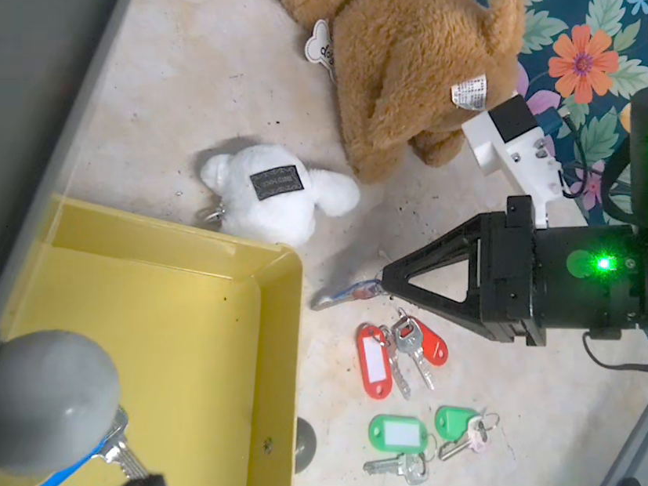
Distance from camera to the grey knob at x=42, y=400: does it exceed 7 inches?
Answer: nope
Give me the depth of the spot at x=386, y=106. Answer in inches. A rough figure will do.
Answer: Measured from the camera, the spot at x=386, y=106 is 15 inches away.
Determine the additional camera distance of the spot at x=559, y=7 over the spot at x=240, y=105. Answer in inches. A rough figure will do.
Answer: From the viewpoint, the spot at x=559, y=7 is farther than the spot at x=240, y=105 by approximately 7 inches.
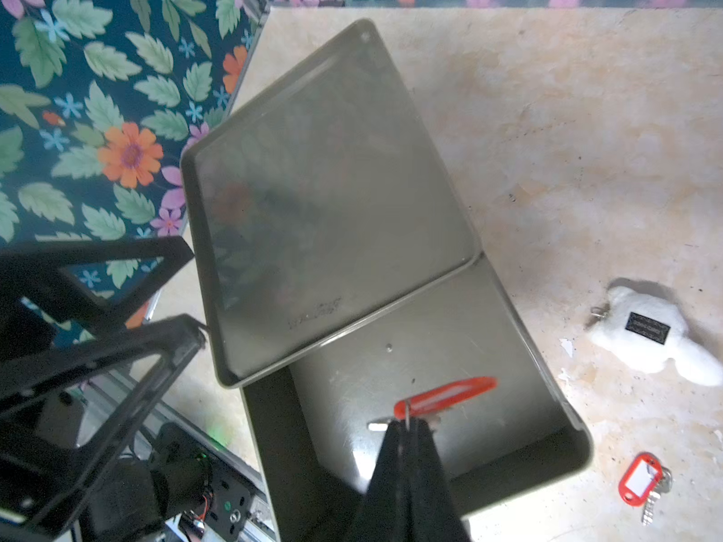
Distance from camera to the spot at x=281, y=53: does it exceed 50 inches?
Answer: nope
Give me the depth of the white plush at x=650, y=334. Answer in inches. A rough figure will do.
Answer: Measured from the camera, the white plush at x=650, y=334 is 10 inches away.
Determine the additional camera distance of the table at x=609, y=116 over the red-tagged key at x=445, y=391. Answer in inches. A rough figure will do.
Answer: From the viewpoint, the table at x=609, y=116 is farther than the red-tagged key at x=445, y=391 by approximately 4 inches.
